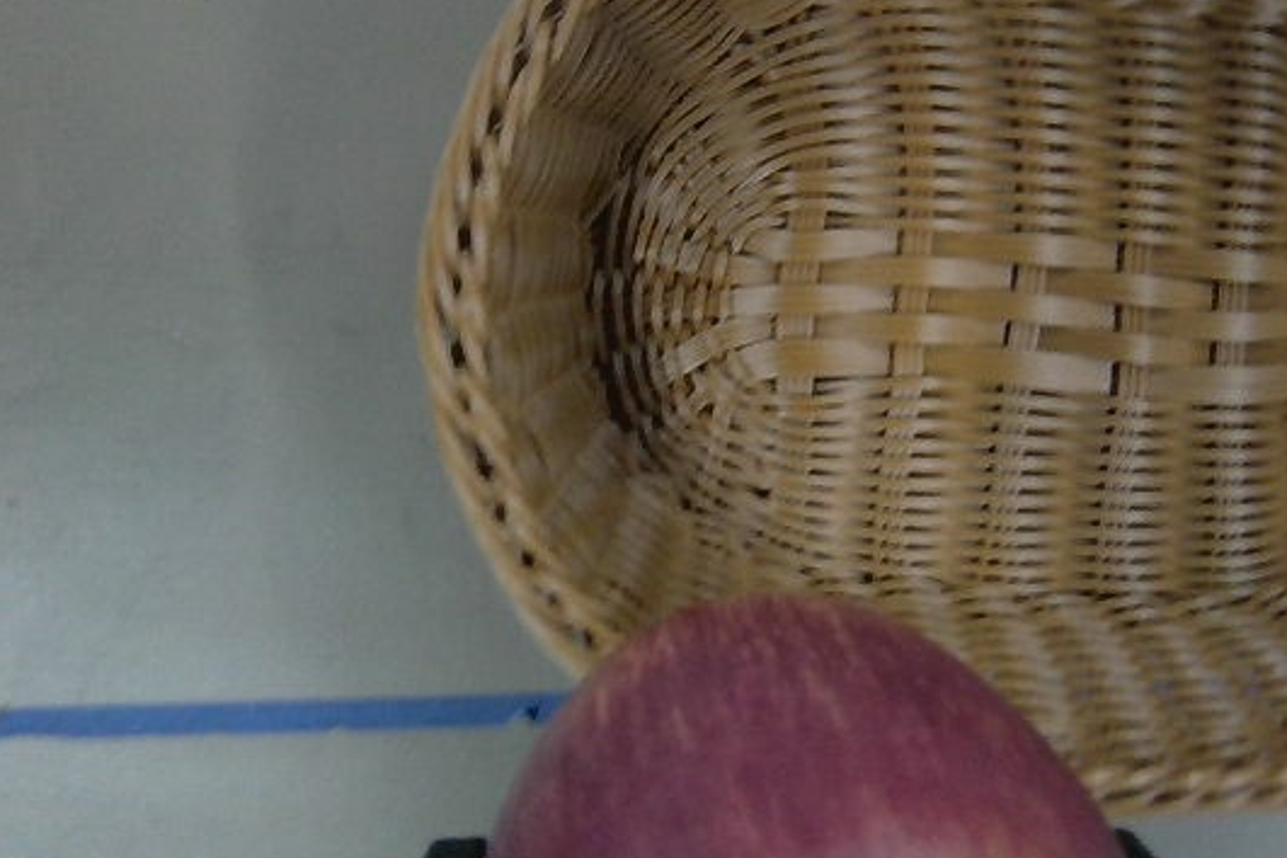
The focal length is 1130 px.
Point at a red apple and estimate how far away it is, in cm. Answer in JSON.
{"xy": [781, 832], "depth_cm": 11.1}
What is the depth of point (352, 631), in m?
0.335
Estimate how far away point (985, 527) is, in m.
0.331
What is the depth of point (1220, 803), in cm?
29.1
